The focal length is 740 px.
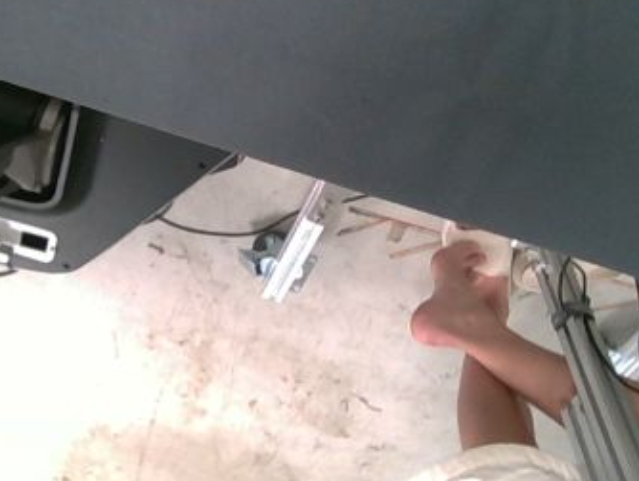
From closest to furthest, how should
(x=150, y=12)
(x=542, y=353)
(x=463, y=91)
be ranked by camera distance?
(x=150, y=12) < (x=463, y=91) < (x=542, y=353)

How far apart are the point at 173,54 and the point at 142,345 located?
946mm

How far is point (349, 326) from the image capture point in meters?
1.156

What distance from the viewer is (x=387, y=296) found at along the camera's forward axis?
114.0 centimetres

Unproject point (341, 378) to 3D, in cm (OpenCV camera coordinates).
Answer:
(3.2, 21.6, 119.7)

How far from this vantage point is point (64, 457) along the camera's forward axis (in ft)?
4.030

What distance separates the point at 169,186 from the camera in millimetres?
911

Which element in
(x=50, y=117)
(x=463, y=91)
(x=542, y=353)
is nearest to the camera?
(x=463, y=91)

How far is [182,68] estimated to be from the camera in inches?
9.59

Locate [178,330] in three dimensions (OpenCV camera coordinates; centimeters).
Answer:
(-21.7, 13.7, 112.6)

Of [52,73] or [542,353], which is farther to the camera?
[542,353]

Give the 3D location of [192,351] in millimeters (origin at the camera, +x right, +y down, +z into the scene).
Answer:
(-199, 171, 1145)

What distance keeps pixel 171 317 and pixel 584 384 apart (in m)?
0.583

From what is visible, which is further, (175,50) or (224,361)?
(224,361)

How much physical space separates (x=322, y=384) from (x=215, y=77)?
99.3 cm

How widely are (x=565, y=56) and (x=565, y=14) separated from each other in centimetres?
1.5

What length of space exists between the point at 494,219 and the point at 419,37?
7.9 centimetres

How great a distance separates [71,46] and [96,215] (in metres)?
0.747

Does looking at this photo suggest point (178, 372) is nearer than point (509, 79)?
No

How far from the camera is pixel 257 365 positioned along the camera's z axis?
1.168 metres

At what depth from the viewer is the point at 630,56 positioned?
247 millimetres

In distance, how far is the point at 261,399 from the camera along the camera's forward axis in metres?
1.201

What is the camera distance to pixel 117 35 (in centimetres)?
23.5
